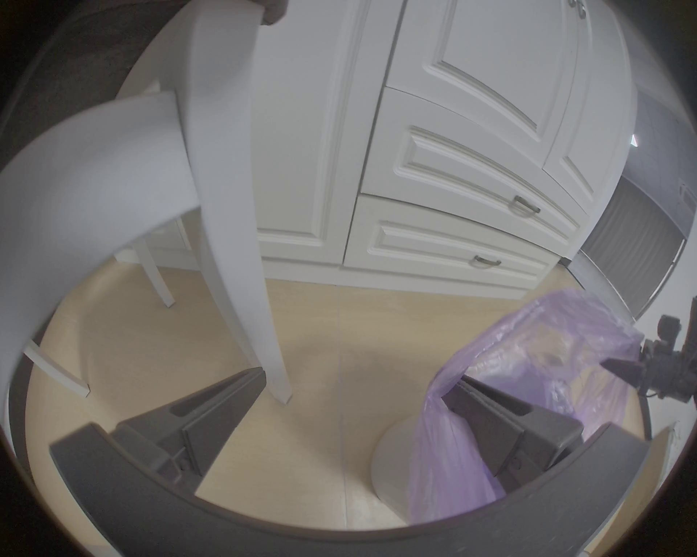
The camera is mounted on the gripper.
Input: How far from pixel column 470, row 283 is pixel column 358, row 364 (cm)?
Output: 43.8 centimeters.
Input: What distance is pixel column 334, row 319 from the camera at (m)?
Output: 0.439 meters.
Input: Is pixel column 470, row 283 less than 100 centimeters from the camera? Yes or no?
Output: Yes.
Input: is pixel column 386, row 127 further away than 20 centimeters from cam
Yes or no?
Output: Yes.
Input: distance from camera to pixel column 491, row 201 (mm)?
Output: 330 millimeters.
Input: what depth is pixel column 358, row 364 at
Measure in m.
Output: 0.370 meters.
